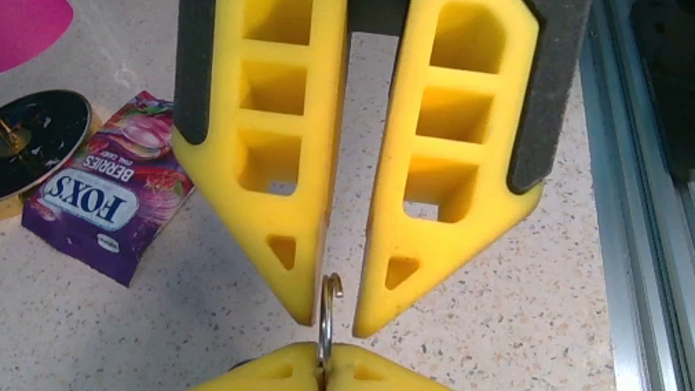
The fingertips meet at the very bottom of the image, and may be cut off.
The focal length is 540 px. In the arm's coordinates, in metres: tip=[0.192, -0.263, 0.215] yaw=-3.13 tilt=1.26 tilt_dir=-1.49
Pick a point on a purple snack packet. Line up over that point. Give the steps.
Purple snack packet: at (103, 207)
Spot straight below the gripper: below the picture
Error right in the picture ~ -0.206 m
Error up in the picture ~ 0.222 m
Picture right, in the arm's axes = (cos(yaw), sin(yaw)) = (cos(-3.13), sin(-3.13)) = (-1.000, -0.012)
Picture up, in the arm's axes = (-sin(yaw), cos(yaw)) = (0.012, -1.000)
Move = error right * picture right + error up * picture up = -0.206 * (-1.000, -0.012) + 0.222 * (0.012, -1.000) = (0.209, -0.220) m
New position = tip + move = (0.192, -0.263) + (0.209, -0.220) = (0.401, -0.483) m
Distance to move = sqrt(0.209**2 + (-0.220)**2) = 0.303 m
Lined up before the move (within 0.02 m)? 0.303 >= 0.02, so no
